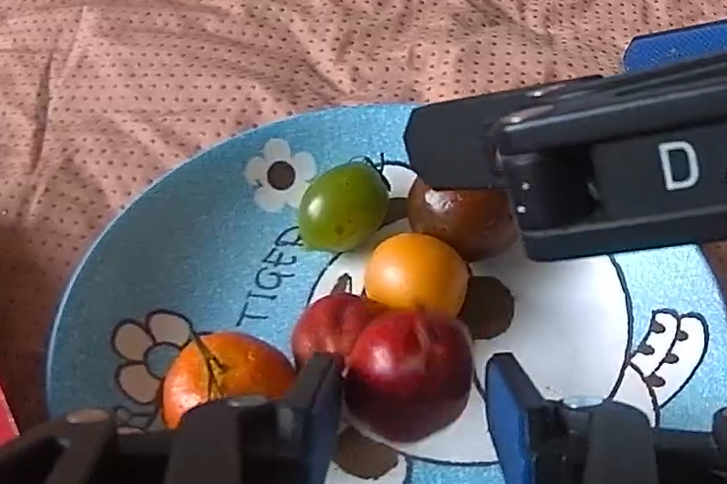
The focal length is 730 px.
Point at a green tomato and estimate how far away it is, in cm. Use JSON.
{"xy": [341, 211], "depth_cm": 24.9}
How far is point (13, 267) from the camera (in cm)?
24.2
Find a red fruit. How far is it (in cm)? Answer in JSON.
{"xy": [331, 326], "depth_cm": 20.0}
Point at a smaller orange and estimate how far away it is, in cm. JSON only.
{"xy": [215, 366], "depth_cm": 18.6}
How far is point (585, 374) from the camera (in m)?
0.220
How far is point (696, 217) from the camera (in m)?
0.095
